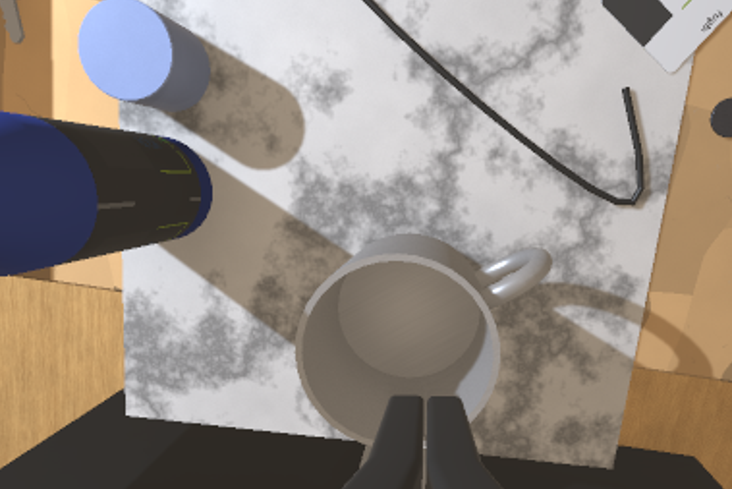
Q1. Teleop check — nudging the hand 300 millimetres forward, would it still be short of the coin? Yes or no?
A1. No.

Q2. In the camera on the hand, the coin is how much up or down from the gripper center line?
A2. Up: 96 millimetres.

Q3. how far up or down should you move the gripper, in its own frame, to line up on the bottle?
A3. Up: 58 millimetres.

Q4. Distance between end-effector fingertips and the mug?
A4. 182 millimetres.

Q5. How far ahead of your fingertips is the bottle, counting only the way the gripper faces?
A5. 63 millimetres.

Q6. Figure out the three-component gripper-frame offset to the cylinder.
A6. Left: 134 millimetres; up: 120 millimetres; forward: 144 millimetres.

